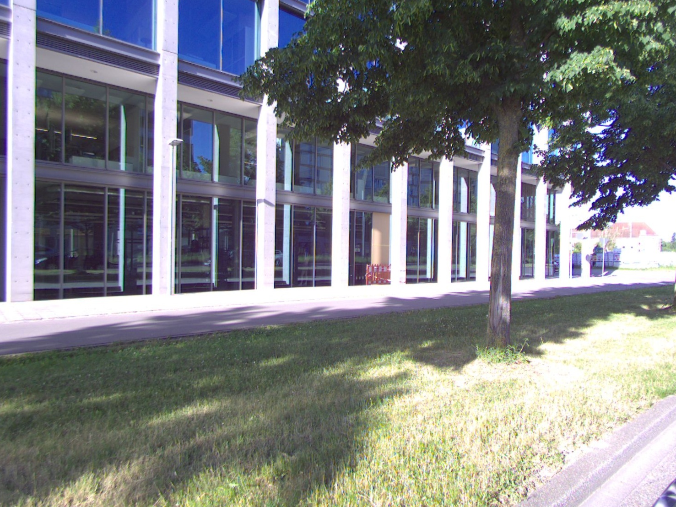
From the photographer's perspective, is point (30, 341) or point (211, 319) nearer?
point (30, 341)

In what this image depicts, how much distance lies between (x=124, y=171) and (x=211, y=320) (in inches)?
312

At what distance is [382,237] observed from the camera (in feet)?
76.5

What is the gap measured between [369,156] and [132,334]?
17.0ft

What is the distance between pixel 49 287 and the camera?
49.5 ft

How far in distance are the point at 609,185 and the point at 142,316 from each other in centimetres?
1311

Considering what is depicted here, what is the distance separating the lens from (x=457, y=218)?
27.7 metres

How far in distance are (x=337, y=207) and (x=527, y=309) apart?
30.3 ft

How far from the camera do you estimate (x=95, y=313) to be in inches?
388

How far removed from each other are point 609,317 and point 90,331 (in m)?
11.2

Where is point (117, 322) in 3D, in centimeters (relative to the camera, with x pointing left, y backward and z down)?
(441, -898, 132)

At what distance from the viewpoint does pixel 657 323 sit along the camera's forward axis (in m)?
9.78

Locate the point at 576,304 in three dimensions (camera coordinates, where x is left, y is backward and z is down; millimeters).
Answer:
(-7195, -13916, 1479)

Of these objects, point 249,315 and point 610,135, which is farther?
point 610,135

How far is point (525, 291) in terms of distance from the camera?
19491 mm

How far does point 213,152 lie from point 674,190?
16399mm

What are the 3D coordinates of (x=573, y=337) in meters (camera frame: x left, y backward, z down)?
(-4.13, -8.11, 1.42)

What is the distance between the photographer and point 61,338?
737 centimetres

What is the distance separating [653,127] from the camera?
11.6 metres

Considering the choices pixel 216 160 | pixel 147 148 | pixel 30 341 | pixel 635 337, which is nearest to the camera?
pixel 30 341

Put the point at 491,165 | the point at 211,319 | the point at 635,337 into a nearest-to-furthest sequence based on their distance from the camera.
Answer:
the point at 635,337 < the point at 211,319 < the point at 491,165

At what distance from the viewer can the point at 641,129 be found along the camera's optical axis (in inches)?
459
